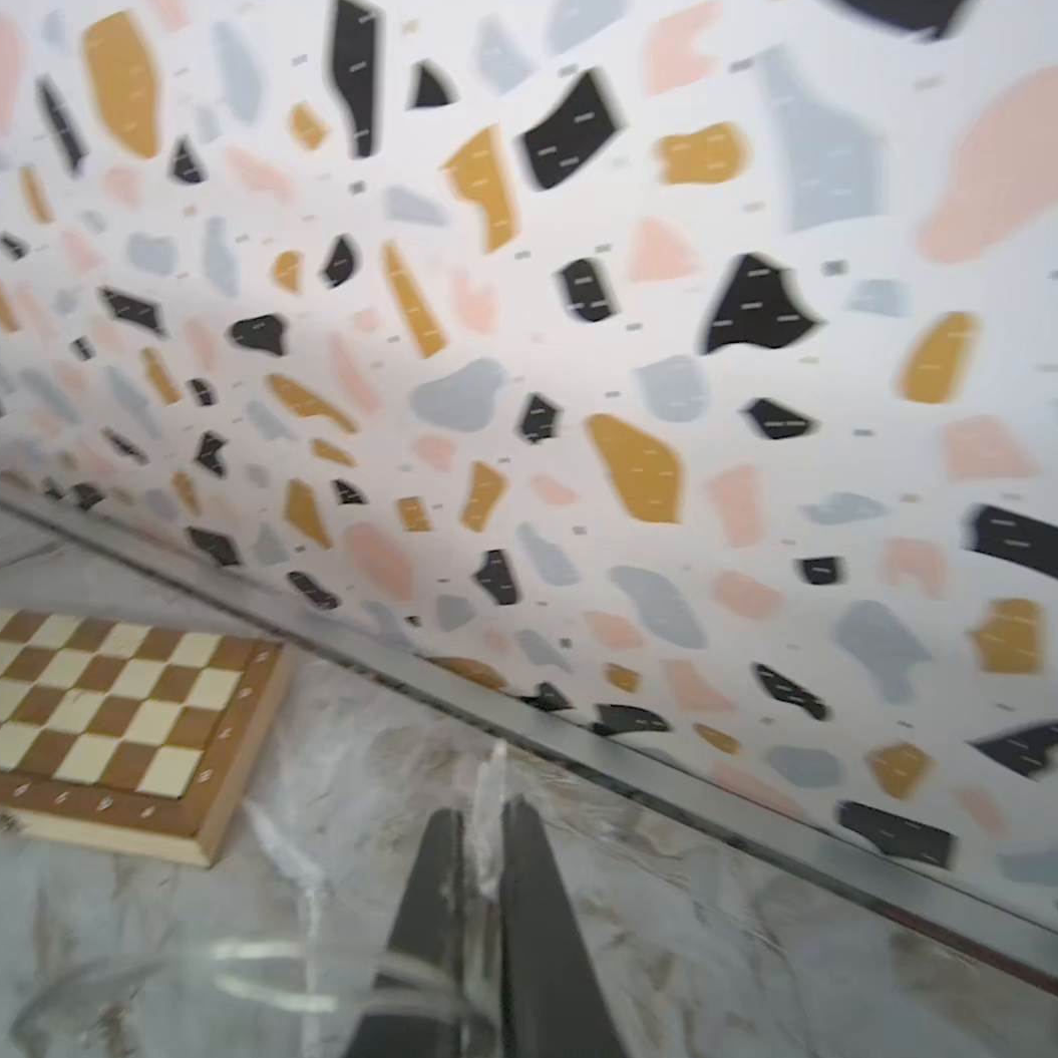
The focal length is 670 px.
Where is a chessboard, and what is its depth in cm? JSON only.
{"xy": [73, 728], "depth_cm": 40.0}
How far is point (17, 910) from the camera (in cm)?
35.4
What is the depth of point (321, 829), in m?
0.38
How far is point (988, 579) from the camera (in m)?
0.28
